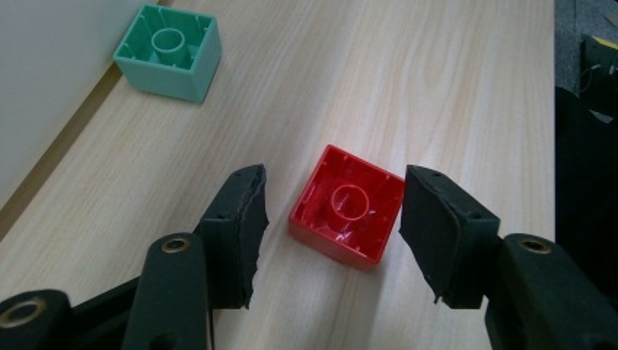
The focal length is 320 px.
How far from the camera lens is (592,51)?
1076 mm

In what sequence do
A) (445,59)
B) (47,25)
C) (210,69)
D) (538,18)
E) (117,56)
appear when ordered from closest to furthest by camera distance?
(47,25), (117,56), (210,69), (445,59), (538,18)

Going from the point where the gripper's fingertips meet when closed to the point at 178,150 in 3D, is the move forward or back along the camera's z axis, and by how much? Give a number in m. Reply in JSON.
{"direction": "forward", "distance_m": 0.018}

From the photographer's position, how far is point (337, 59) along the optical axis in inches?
6.28

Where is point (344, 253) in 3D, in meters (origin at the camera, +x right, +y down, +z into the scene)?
(0.012, 0.026, 0.107)

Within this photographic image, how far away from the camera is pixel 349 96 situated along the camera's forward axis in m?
0.151

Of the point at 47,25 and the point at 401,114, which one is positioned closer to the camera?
the point at 47,25

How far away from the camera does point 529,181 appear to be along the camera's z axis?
142 millimetres

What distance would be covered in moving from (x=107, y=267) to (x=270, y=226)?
2.34 inches

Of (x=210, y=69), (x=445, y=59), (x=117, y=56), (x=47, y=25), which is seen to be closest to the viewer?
(x=47, y=25)

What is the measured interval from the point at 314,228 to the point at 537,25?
18.5 centimetres

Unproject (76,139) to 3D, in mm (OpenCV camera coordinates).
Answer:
(-96, -15, 130)

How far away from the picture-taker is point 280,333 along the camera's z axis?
0.356ft

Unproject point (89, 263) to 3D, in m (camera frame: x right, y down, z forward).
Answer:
(-0.078, 0.031, 0.112)

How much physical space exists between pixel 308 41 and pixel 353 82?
3.3 cm

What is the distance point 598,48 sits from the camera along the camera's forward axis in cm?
108.2

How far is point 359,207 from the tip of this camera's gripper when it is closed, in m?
0.011

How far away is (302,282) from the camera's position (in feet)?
0.379

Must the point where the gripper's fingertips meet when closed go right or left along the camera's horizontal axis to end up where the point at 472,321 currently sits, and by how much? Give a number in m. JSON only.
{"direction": "right", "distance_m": 0.051}

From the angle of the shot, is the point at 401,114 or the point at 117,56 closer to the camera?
the point at 117,56

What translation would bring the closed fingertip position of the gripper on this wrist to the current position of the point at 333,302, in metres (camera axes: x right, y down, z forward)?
(-0.001, 0.038, 0.000)

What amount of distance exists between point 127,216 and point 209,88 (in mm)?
65

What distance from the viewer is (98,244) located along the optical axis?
11.4 centimetres

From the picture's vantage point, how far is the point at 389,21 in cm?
17.4

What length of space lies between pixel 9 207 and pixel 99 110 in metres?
0.049

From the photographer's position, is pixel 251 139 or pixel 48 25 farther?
pixel 251 139
